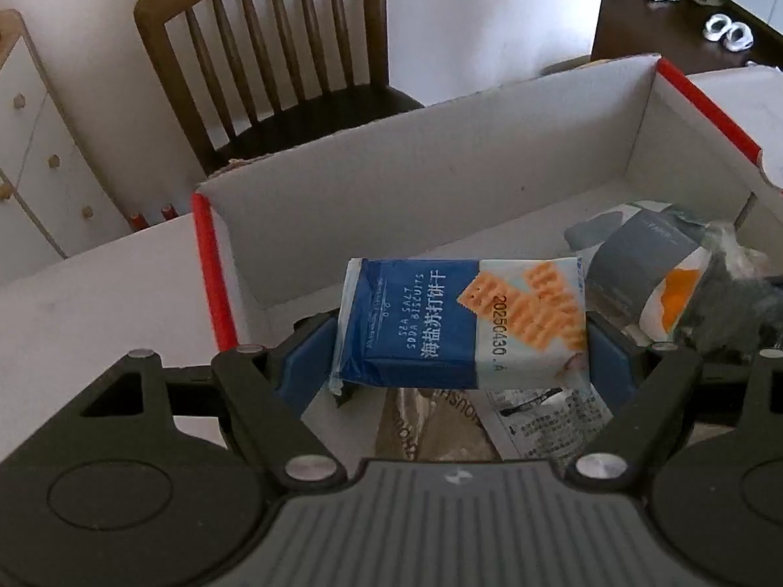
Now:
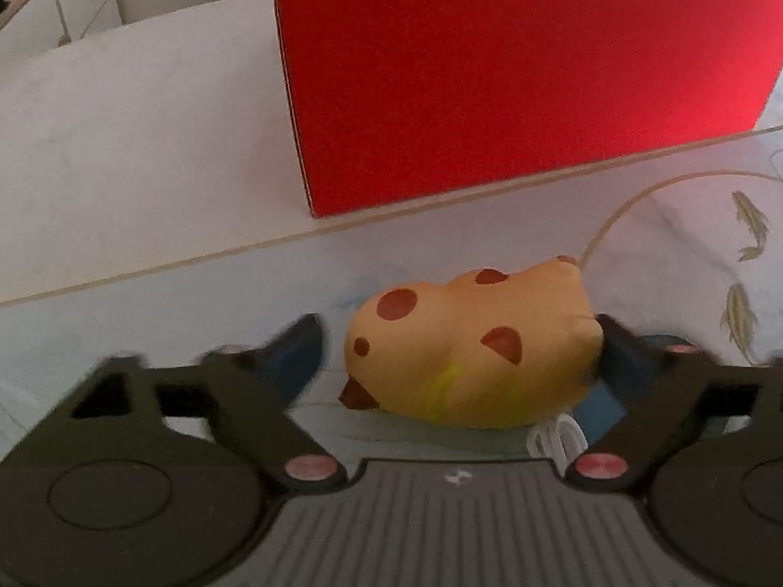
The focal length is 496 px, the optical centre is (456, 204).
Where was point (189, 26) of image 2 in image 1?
[140, 284]
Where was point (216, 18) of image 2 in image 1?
[168, 270]
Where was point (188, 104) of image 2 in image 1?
hidden
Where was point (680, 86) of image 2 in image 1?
hidden
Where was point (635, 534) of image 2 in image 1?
on the gripper
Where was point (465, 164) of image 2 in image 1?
hidden
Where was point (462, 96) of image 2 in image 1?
out of view
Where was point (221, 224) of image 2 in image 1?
out of view
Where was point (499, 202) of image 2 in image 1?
out of view
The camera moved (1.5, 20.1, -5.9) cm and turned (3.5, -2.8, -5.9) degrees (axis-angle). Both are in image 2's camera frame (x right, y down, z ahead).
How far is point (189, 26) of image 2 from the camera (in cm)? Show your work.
Same point in image 1: (140, 284)
Lens distortion: too large to triangulate
Depth by eye: about 35.5 cm
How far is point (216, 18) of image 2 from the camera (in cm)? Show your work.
Same point in image 1: (168, 270)
Lens distortion: too large to triangulate
Depth by eye: about 36.3 cm
